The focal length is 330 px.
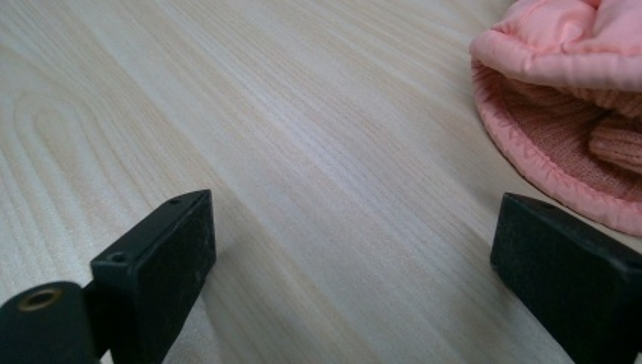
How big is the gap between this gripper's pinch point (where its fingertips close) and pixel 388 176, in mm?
17

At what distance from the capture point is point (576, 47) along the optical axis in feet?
0.278

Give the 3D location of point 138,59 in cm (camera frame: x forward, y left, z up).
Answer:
(14.2, 7.9, 5.3)

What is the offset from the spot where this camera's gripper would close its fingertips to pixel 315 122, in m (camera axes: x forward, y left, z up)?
(0.014, 0.011, 0.029)

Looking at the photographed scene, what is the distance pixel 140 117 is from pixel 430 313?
4.88 inches

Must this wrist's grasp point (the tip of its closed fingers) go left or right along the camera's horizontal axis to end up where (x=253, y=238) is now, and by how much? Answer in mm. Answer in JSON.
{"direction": "left", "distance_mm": 30}

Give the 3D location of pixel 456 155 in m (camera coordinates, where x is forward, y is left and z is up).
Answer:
(0.118, -0.049, 0.009)

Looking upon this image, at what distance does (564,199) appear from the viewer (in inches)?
4.23

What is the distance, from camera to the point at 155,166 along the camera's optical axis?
117mm

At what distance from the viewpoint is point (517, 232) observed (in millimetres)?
76

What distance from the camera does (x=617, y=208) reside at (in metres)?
0.102

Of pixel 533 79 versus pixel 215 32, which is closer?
pixel 533 79

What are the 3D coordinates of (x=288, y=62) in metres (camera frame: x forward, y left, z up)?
(0.141, 0.014, 0.051)

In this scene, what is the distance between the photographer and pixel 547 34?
0.301 ft

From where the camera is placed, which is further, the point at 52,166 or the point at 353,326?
the point at 52,166

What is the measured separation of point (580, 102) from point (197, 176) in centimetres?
12.6

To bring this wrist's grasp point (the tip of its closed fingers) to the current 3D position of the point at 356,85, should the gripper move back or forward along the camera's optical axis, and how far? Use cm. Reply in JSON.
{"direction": "forward", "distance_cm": 2.2}

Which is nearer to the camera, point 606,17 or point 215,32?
point 606,17

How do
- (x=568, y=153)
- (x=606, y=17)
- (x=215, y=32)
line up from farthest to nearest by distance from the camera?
1. (x=215, y=32)
2. (x=568, y=153)
3. (x=606, y=17)

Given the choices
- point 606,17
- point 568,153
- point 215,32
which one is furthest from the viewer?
point 215,32

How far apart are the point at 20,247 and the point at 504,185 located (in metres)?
0.160

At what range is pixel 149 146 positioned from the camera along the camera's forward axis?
0.397 feet

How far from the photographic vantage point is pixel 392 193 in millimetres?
111

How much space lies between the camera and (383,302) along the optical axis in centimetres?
9.5

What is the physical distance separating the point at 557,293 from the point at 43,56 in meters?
0.203

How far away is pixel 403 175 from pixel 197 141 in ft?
0.249

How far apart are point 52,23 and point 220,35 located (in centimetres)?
8.2
